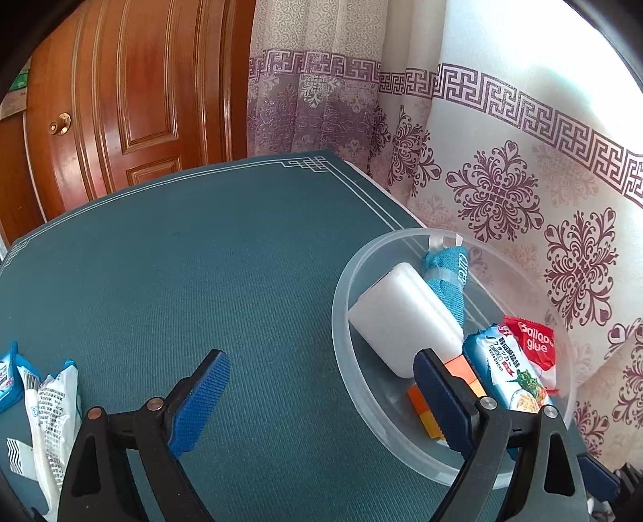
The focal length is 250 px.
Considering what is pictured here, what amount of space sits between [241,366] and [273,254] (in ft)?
0.37

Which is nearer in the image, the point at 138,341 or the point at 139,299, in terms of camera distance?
the point at 138,341

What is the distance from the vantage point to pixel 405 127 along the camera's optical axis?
12.70 inches

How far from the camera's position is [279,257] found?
22.6 centimetres

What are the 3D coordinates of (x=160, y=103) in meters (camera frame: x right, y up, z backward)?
(-0.470, 0.517, -0.456)

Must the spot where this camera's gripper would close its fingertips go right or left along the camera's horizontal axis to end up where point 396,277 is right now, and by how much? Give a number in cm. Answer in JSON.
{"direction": "right", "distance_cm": 3.8}

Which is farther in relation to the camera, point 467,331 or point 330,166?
point 330,166

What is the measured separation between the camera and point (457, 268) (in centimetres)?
17.1

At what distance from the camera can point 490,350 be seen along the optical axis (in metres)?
0.12

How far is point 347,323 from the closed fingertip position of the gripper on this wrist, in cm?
2.1

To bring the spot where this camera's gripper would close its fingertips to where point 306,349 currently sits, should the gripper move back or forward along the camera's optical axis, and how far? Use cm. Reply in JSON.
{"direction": "forward", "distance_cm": 3.4}

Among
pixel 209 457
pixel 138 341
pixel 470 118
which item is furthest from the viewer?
pixel 470 118

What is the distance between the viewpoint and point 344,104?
36.9cm

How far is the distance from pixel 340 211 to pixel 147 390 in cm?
26.8

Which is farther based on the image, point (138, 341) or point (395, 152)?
point (395, 152)

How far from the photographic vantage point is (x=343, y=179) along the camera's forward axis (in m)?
0.36

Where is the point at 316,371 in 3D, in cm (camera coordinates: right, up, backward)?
(-0.4, -5.8, -15.4)

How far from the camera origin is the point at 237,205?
0.28 metres

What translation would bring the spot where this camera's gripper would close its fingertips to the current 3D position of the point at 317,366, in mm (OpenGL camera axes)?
(-4, -20, -26)

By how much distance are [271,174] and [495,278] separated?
13.33 inches

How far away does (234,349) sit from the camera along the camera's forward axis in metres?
0.16

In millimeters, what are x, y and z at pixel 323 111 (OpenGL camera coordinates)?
(0, 313, -376)

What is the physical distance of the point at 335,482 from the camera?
0.10 m

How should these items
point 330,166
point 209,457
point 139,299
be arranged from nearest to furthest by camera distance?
point 209,457
point 139,299
point 330,166

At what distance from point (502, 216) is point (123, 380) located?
42.9 cm

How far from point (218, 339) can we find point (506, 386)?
19.2 centimetres

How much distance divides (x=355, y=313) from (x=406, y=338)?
33 mm
